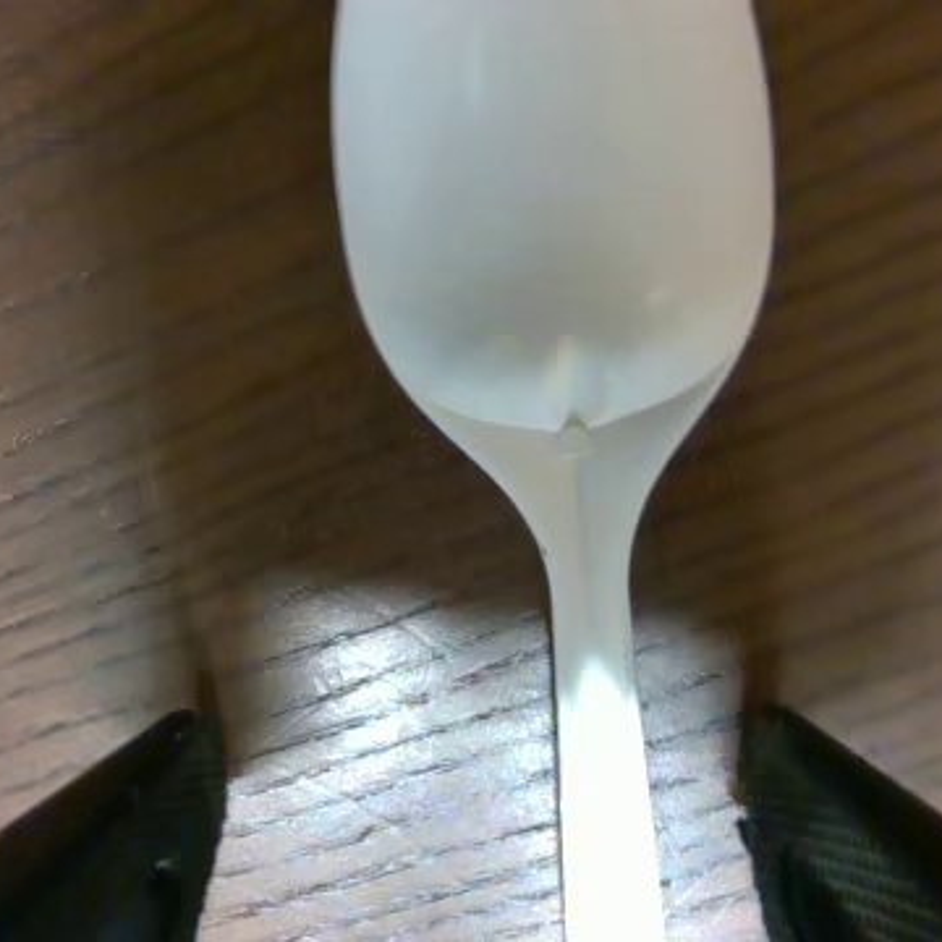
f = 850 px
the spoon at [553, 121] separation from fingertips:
6.8 centimeters
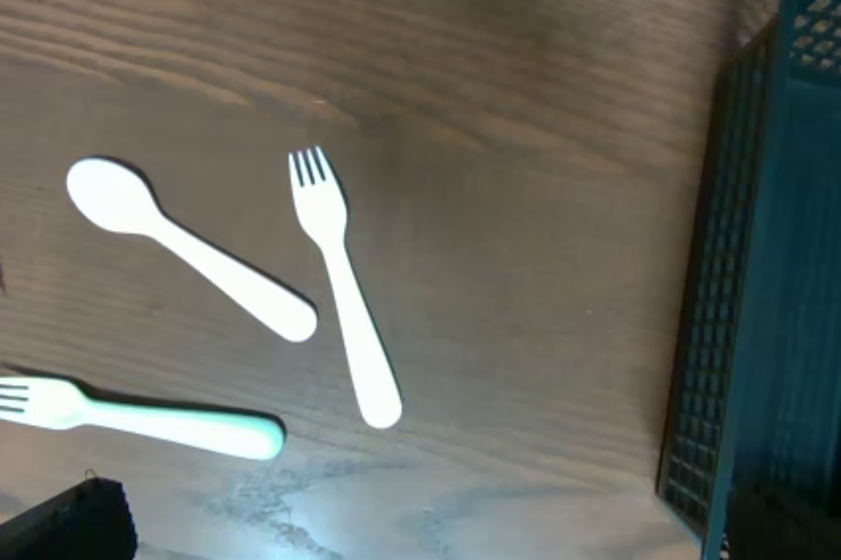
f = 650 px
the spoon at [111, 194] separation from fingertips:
31.9 centimeters
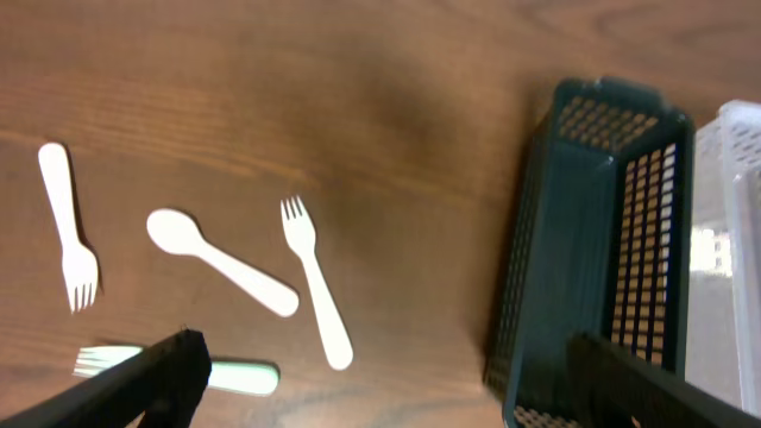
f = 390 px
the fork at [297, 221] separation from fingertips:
28.1 centimeters
